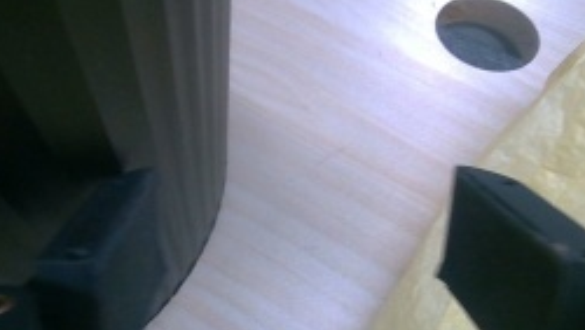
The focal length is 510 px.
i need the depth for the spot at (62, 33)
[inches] 2.4
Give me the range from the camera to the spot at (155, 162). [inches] 4.0
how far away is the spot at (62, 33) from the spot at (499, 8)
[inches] 9.8
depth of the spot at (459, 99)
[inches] 9.2
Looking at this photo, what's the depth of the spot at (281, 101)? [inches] 8.9
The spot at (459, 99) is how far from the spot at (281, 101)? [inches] 3.1
